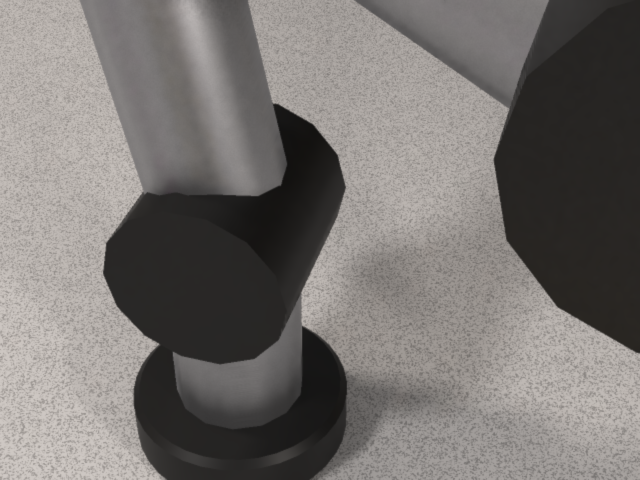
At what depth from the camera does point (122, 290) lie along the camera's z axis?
0.555 metres

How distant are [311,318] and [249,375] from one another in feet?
0.497

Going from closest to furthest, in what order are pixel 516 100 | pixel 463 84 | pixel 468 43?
pixel 516 100
pixel 468 43
pixel 463 84

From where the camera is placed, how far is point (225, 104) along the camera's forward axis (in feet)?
1.648

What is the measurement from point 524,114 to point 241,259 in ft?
0.998

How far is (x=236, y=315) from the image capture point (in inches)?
21.33

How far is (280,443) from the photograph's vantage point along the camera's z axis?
61.5 cm

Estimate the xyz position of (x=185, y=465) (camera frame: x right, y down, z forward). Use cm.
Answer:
(-7.5, 12.5, 61.2)

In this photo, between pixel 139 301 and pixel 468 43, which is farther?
pixel 139 301

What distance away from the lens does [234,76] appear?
0.500 meters

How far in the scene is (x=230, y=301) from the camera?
1.762 ft

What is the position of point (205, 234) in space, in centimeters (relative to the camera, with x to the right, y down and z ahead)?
(-5.3, -0.3, 51.5)

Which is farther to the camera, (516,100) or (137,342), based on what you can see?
(137,342)

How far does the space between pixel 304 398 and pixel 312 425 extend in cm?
2.1

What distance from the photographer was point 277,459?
60.9cm

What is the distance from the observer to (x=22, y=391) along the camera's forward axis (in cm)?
69.3

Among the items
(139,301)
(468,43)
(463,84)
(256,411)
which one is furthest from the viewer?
(463,84)

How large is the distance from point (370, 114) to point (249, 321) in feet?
1.424

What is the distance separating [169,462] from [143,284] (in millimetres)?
126

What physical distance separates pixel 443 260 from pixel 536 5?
1.777 ft

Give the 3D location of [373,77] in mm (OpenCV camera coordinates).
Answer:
(48, -146, 990)

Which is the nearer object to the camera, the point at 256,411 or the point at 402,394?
the point at 256,411

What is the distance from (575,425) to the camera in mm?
671
